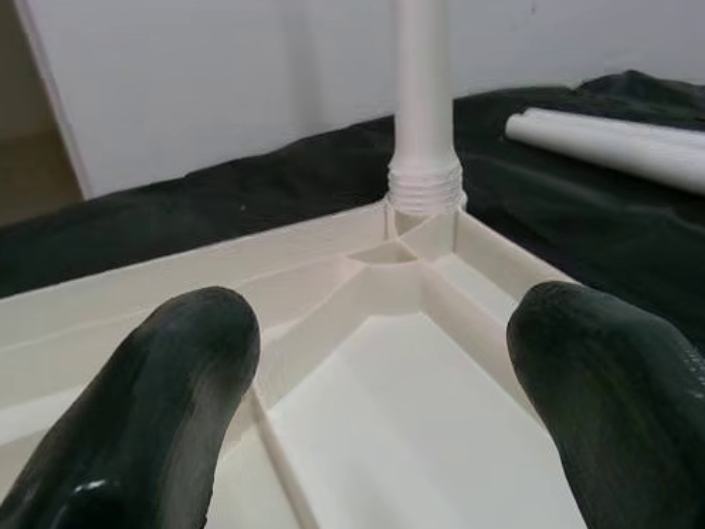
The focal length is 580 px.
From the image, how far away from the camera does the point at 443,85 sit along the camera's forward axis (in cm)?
36.0

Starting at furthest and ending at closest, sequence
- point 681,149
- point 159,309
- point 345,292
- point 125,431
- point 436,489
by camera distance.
point 681,149
point 345,292
point 436,489
point 159,309
point 125,431

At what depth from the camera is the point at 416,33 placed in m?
0.351

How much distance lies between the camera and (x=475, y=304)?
1.010 ft

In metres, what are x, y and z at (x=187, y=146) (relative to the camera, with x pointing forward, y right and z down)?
(0.512, -0.147, -0.106)

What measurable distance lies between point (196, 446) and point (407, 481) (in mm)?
179

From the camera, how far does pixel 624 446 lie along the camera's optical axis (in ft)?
0.221

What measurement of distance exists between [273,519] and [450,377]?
4.66 inches

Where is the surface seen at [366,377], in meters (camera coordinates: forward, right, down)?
(0.289, 0.008, 0.057)

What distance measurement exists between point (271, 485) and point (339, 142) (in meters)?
0.409

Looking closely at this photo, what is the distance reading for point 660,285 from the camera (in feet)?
1.135

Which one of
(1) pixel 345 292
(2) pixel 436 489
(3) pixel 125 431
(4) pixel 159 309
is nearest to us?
(3) pixel 125 431

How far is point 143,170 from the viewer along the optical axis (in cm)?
50.1

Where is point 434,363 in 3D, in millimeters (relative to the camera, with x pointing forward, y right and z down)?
(299, 43, 52)

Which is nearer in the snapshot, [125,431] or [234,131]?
[125,431]

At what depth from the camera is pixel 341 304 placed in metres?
0.322

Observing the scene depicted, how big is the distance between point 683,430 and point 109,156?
0.508 m

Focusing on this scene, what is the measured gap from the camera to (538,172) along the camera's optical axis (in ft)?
1.660

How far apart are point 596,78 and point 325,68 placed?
38.2 centimetres

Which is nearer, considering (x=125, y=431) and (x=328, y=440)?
(x=125, y=431)

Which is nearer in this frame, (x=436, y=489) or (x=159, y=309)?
(x=159, y=309)

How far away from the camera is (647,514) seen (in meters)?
0.064

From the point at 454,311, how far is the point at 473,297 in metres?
0.016
